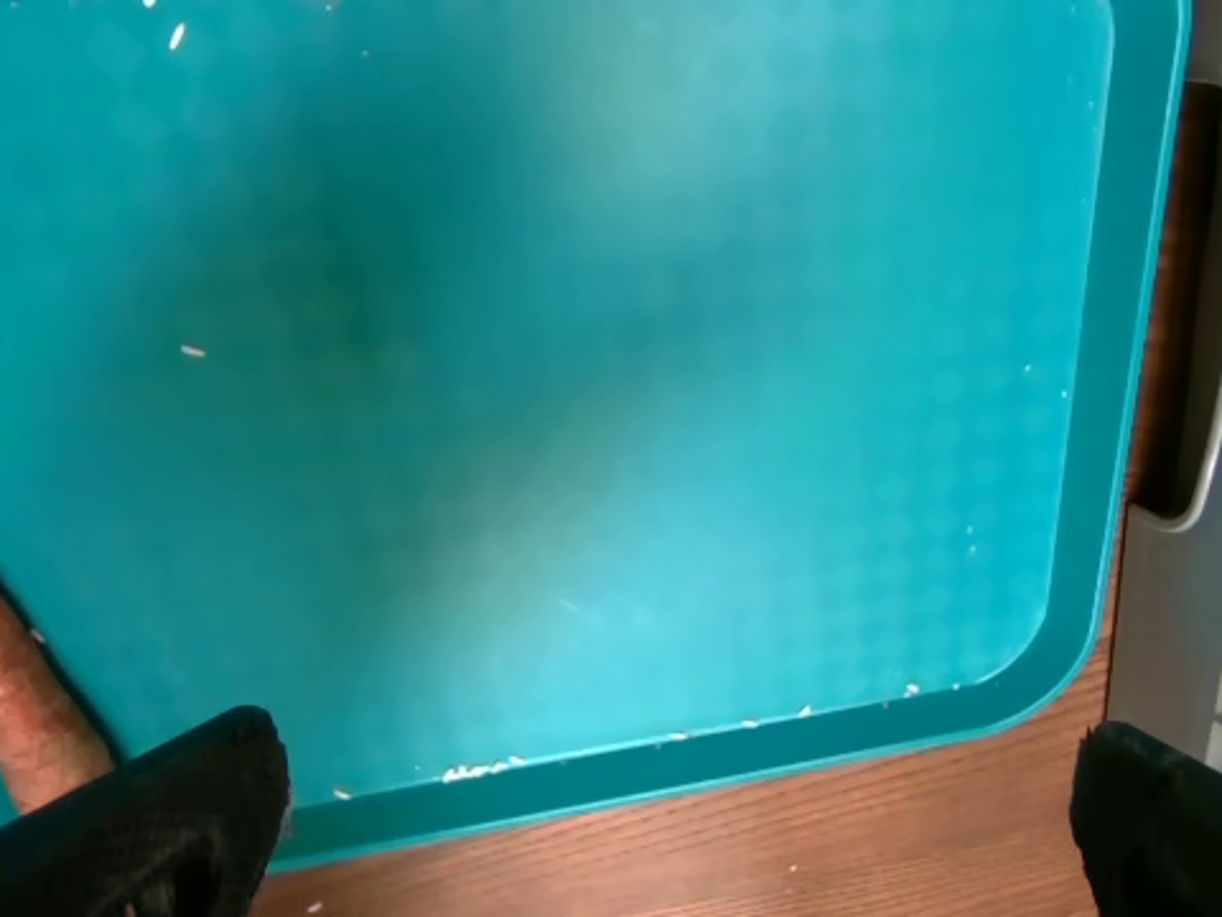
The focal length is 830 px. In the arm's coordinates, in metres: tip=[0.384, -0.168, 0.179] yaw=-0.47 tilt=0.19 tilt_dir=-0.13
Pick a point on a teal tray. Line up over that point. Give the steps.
Teal tray: at (630, 383)
Spot straight below the gripper: (579, 349)
Offset right in the picture ≈ 0.016 m
Offset up in the picture ≈ -0.012 m
Picture right, in the arm's axes = (cos(yaw), sin(yaw)) = (cos(-0.47), sin(-0.47)) = (0.892, -0.453)
Picture up, in the arm's axes = (-sin(yaw), cos(yaw)) = (0.453, 0.892)
Move = offset right · picture right + offset up · picture up = 0.016 · (0.892, -0.453) + (-0.012) · (0.453, 0.892) = (0.009, -0.018) m
Target = tip + move = (0.384, -0.168) + (0.009, -0.018) = (0.393, -0.186) m
Distance to move = √(0.009² + (-0.018)²) = 0.02012 m
Lined up already (within 0.02 m)? 0.02012 ≥ 0.02, so no
